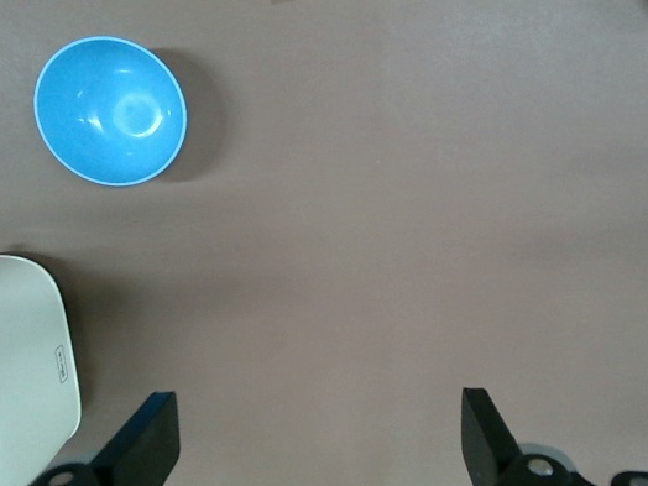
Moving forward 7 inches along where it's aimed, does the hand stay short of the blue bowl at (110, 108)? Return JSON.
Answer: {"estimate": true}
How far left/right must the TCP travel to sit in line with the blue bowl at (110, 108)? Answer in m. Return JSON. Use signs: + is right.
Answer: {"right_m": -0.232}
